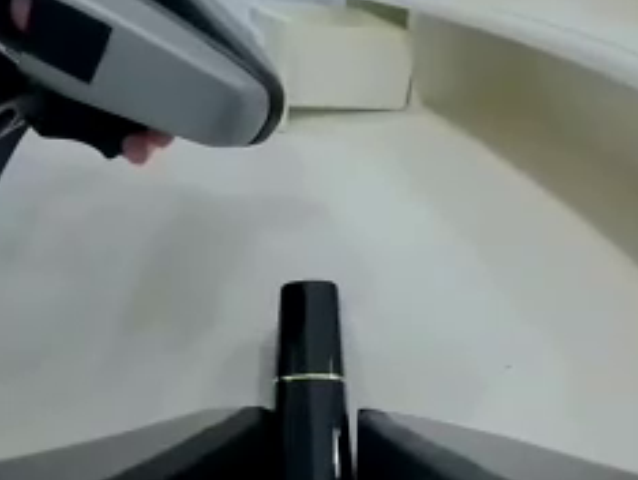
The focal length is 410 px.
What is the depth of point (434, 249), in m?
0.182
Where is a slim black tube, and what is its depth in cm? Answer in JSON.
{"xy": [312, 418], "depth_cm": 11.0}
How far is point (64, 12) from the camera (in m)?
0.094
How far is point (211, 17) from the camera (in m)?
0.136
